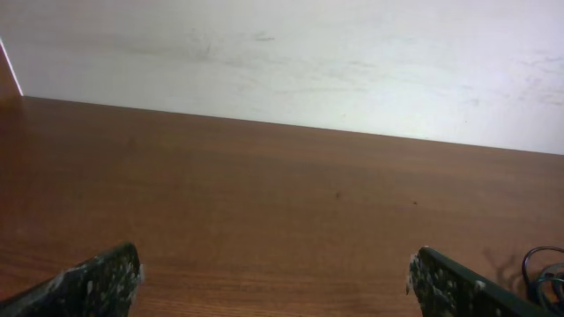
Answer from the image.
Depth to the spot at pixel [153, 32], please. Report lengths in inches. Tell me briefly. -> The distance from the camera to the spot at pixel [153, 32] is 21.5 in.
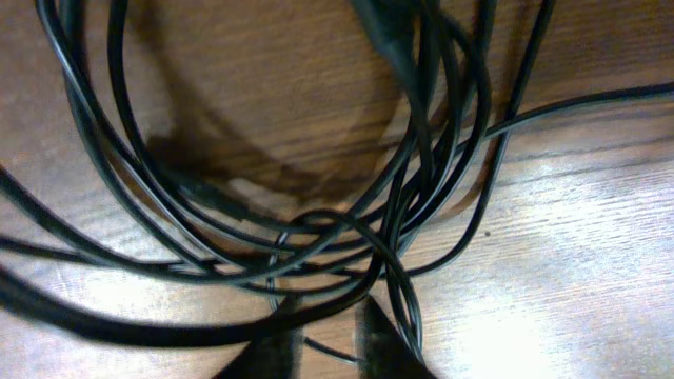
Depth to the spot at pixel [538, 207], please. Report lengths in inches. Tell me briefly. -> The distance from the camera to the spot at pixel [538, 207] is 5.4 in.
